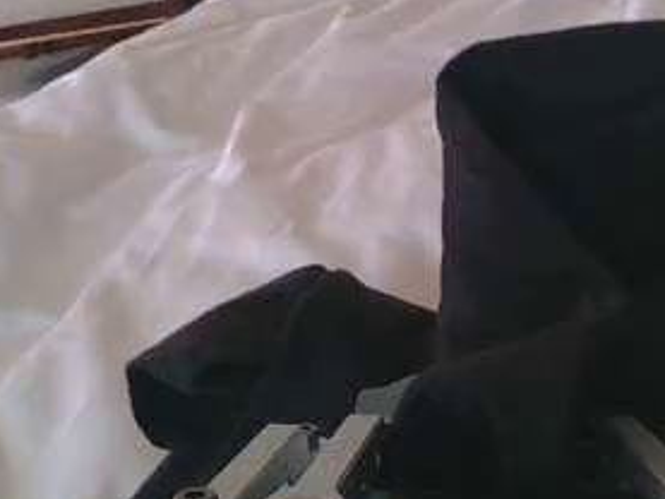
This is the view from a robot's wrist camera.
What's the distance to the spot at (231,157) from the camera position?
A. 55 cm B. 79 cm C. 113 cm
A

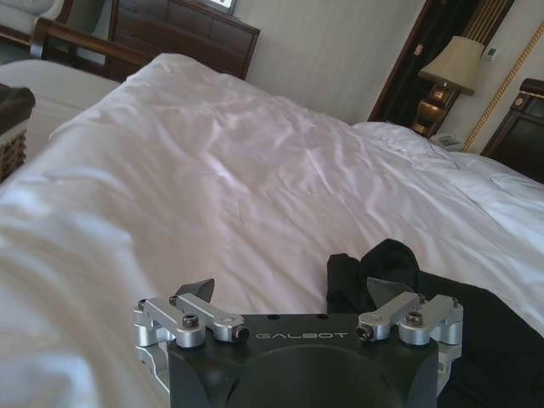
What's the distance to the spot at (486,167) from the camera position?
A. 183 cm B. 49 cm C. 95 cm
A

